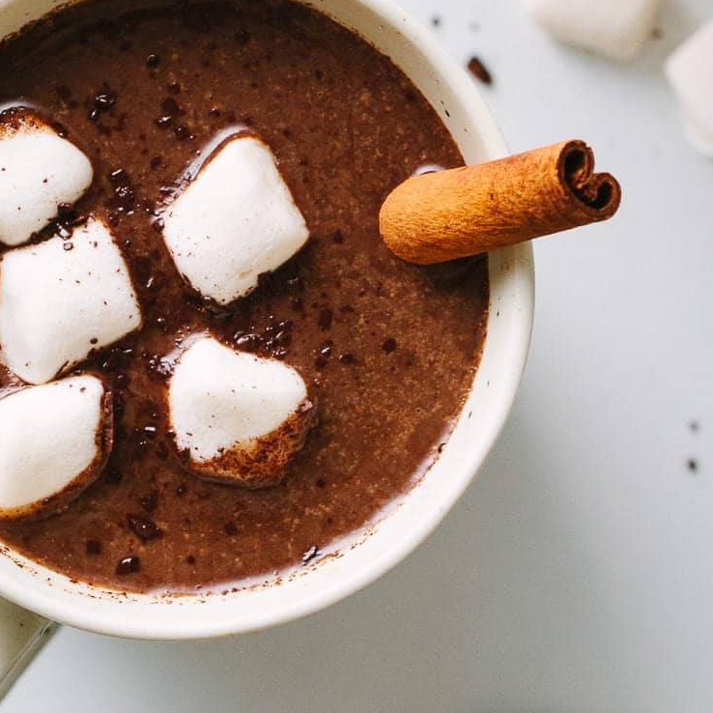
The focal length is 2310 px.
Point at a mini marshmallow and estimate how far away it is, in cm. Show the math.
Pixel: (232, 221)
Endpoints: (209, 299), (259, 138)
Span in pixels = sqrt((259 - 209)^2 + (299 - 138)^2) = 169 px
Actual span ≈ 2.4 cm
Depth = focal length * actual span / span in pixels = 2310 * 2.4 / 169 = 32.8 cm
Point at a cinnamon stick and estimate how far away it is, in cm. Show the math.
Pixel: (497, 204)
Endpoints: (379, 228), (615, 179)
Span in pixels = sqrt((615 - 379)^2 + (228 - 179)^2) = 241 px
Actual span ≈ 3.2 cm
Depth = focal length * actual span / span in pixels = 2310 * 3.2 / 241 = 30.7 cm
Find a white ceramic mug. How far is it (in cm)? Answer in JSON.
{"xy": [6, 584], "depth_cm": 31.9}
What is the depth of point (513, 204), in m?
0.306
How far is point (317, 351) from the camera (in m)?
0.336
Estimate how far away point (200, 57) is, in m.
0.338
